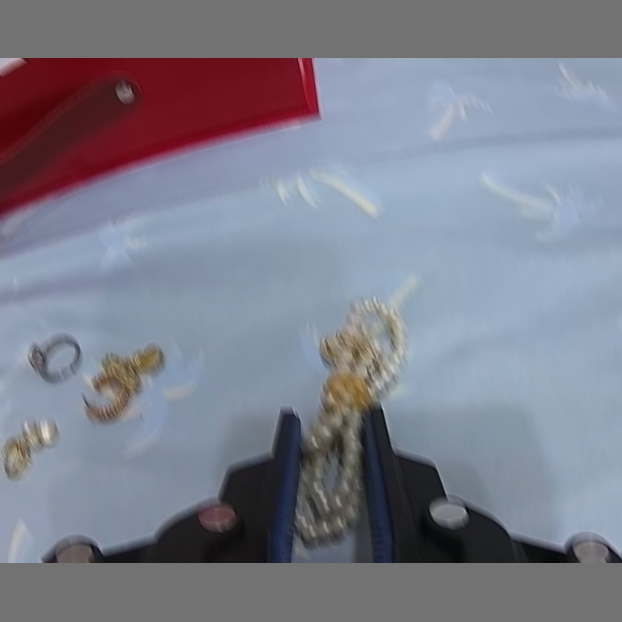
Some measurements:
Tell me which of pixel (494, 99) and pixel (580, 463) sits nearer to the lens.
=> pixel (580, 463)
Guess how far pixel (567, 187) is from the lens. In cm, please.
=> 17.1 centimetres
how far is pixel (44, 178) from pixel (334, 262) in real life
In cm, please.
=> 20.8 centimetres
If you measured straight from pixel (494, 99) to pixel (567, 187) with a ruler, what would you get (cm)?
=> 8.2 centimetres
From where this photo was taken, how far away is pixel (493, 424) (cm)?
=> 12.1 centimetres
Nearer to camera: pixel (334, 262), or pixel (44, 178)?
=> pixel (334, 262)
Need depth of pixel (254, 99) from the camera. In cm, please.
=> 23.6 centimetres
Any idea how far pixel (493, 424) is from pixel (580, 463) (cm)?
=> 2.8 centimetres
